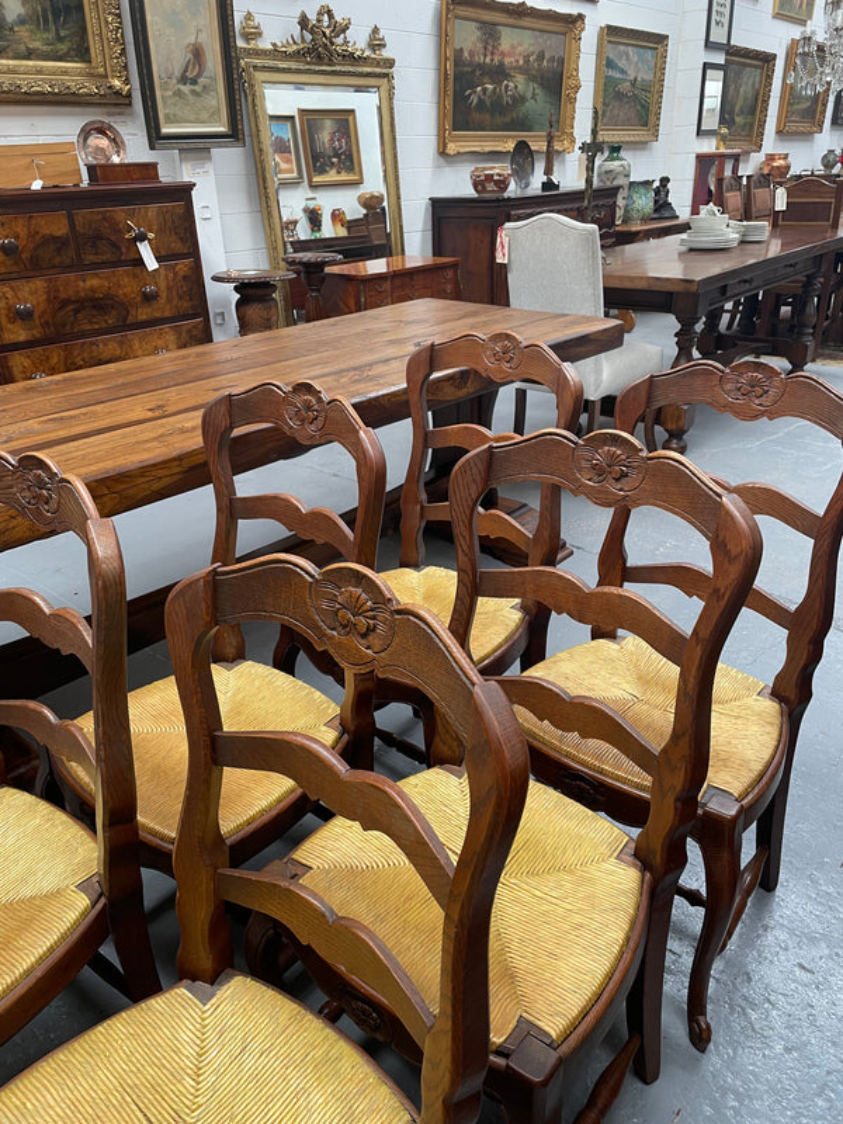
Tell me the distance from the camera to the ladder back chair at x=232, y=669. Approximately 2.29 m.
